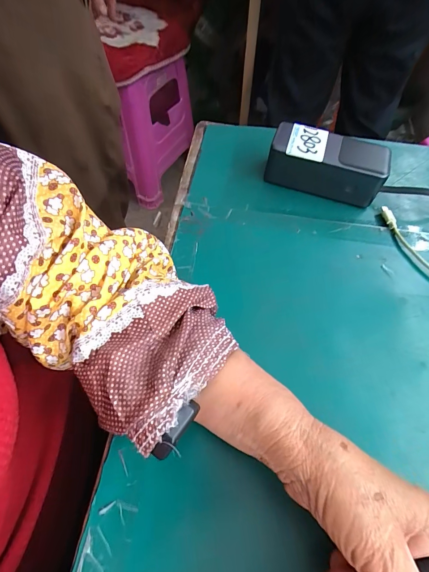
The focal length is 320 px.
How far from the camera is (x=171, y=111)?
1.042m

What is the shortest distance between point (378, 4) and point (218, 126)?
578mm

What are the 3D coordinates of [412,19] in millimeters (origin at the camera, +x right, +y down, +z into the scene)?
(423, -571, 677)

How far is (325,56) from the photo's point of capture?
0.778m

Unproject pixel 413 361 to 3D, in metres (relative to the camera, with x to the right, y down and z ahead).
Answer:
(0.176, 0.067, 0.281)

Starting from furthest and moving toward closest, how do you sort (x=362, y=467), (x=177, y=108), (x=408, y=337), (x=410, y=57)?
1. (x=177, y=108)
2. (x=410, y=57)
3. (x=408, y=337)
4. (x=362, y=467)

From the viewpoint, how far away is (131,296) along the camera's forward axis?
207 millimetres

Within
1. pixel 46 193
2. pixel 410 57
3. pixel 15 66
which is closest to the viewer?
pixel 46 193

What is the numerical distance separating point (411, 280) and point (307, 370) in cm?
15.3

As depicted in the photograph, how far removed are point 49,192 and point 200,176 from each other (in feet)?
0.731

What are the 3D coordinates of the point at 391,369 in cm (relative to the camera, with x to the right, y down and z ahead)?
(15.5, 7.4, 27.8)

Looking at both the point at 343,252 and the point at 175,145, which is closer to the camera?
the point at 343,252

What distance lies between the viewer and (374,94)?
2.742 feet

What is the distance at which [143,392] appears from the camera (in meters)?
0.179

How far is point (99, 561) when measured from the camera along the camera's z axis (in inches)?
7.90

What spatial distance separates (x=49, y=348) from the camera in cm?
21.5

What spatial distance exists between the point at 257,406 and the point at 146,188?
1083mm

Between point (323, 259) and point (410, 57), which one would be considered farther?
point (410, 57)

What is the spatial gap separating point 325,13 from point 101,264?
0.834 m

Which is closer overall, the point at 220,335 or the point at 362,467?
the point at 362,467

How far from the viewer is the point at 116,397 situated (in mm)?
181

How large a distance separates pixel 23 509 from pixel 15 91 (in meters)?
0.463

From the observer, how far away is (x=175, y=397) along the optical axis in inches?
7.17
